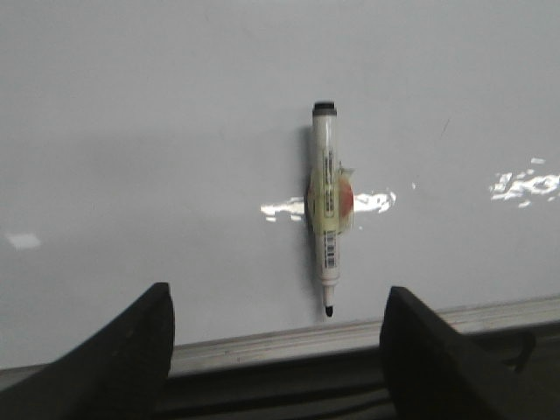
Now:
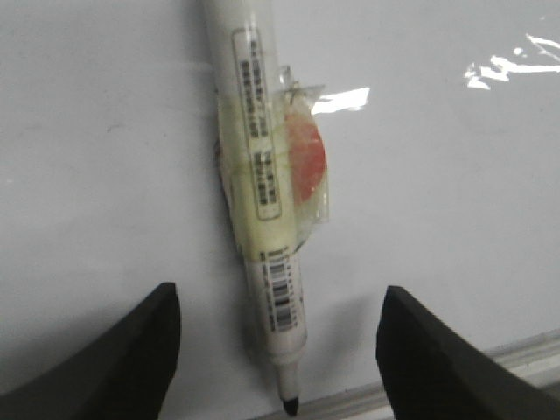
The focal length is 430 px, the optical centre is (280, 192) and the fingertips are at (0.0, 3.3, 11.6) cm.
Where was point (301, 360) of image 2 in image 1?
[336, 285]
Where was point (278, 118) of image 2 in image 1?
[336, 179]
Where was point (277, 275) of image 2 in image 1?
[330, 242]
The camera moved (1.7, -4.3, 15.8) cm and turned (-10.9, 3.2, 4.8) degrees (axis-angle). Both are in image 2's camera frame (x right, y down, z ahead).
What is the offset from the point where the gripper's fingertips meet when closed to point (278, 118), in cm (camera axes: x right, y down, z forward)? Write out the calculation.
In image 1: (336, 179)
Lens distortion: small
With the camera's turn undone = (336, 179) rotated by (10.9, -3.2, -4.8) degrees = (308, 92)
Shift in x = 308 - 278 = 30 px
Pixels from centre = 308 - 280 = 28 px
Depth = (focal length · move right - pixels from centre · move ahead) / shift = (430 · 1.7 - 28 · 15.8) / 30 = (731 - 442.4) / 30 = 288.6 / 30 = 9.6 cm
Right of the camera = (x - centre x) · depth / focal length = (278 - 280) · 9.6 / 430 = 0.0 cm
Down from the camera = (y - centre y) · depth / focal length = (118 - 192) · 9.6 / 430 = -1.7 cm
From the fingertips = (right, down, depth) - fingertips = (0.0, -1.7, 9.6) - (0.0, 3.3, 11.6) = (0.0, -5.0, -2.0) cm
Between the fingers? no
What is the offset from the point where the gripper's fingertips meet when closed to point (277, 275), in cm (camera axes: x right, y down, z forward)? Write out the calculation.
In image 1: (330, 242)
Lens distortion: small
With the camera's turn undone = (330, 242) rotated by (10.9, -3.2, -4.8) degrees = (306, 157)
Shift in y = 157 - 275 = -118 px
Pixels from centre = 157 - 192 = -35 px
Depth = (focal length · move down - pixels from centre · move ahead) / shift = (430 · (-4.3) - (-35) · 15.8) / (-118) = (-1849 - (-553)) / (-118) = -1296 / (-118) = 11.0 cm
Right of the camera = (x - centre x) · depth / focal length = (277 - 280) · 11.0 / 430 = -0.1 cm
Down from the camera = (y - centre y) · depth / focal length = (275 - 192) · 11.0 / 430 = 2.1 cm
From the fingertips = (right, down, depth) - fingertips = (-0.1, 2.1, 11.0) - (0.0, 3.3, 11.6) = (-0.1, -1.2, -0.6) cm
Between the fingers? maybe
